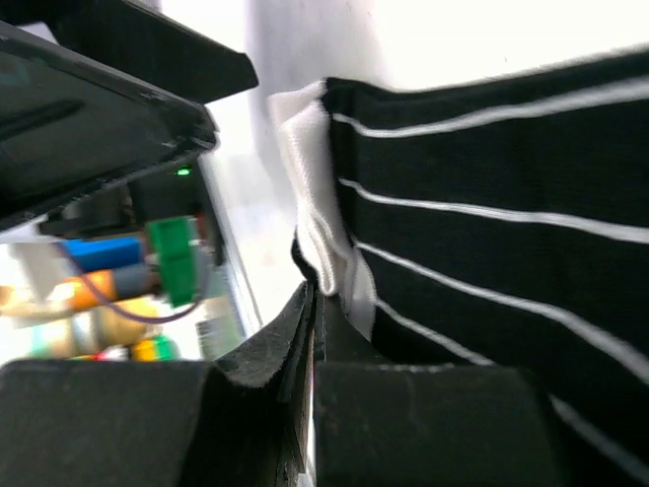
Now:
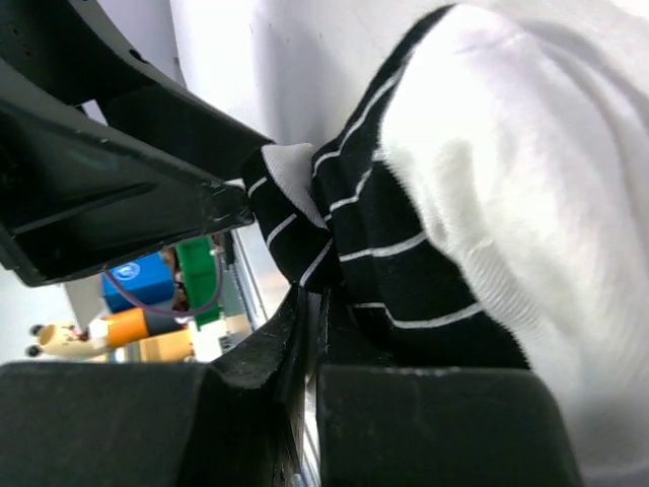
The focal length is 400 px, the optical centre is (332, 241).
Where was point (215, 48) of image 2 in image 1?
[226, 16]
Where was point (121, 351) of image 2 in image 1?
[86, 315]
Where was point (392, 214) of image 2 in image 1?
moved
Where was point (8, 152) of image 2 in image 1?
out of view
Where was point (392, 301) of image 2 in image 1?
moved
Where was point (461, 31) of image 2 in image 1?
out of view
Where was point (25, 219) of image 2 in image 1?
out of view
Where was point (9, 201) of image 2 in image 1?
out of view
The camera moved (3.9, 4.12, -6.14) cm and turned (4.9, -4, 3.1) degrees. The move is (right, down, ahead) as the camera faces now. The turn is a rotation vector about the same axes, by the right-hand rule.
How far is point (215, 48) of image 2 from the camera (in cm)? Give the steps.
Same point in image 1: (226, 16)
Lens distortion: small
Without the rotation = (226, 16) rotated by (-4.9, 4, -3.1) degrees = (249, 67)
Parallax in x = 249 - 215 = 34 px
Pixels from centre = 249 - 332 = -83 px
Depth = (focal length * move right - pixels from centre * move ahead) / parallax = (400 * 3.9 - (-83) * (-6.14)) / 34 = (1560 - 509.62) / 34 = 1050.38 / 34 = 30.9 cm
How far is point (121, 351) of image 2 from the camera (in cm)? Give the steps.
Same point in image 1: (86, 315)
Lens distortion: small
Without the rotation = (86, 315) rotated by (-4.9, 4, -3.1) degrees = (124, 360)
Parallax in y = 360 - 351 = 9 px, too small to triangulate
Estimated depth ≈ 275.3 cm
